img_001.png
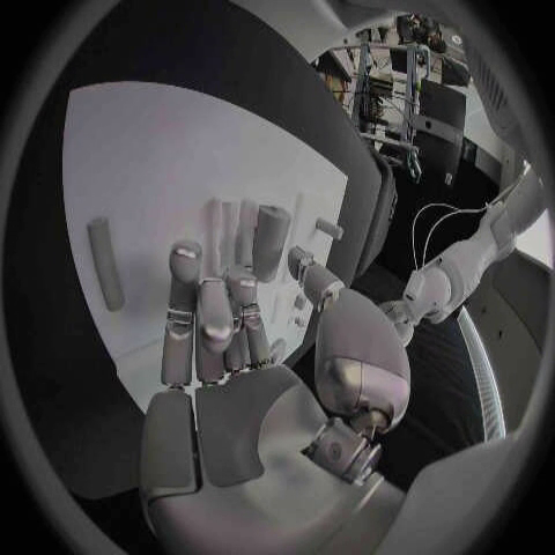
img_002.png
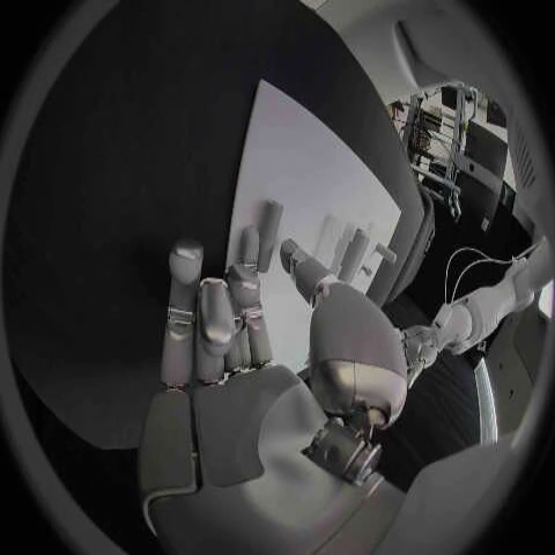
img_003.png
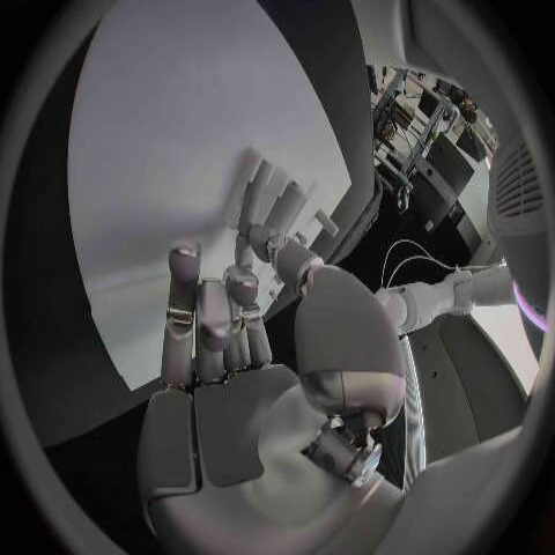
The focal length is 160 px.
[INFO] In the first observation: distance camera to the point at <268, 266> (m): 0.160
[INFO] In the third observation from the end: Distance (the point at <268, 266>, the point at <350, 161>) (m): 0.289
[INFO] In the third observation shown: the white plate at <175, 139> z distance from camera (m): 0.065
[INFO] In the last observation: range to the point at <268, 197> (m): 0.155
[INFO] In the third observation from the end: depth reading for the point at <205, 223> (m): 0.125
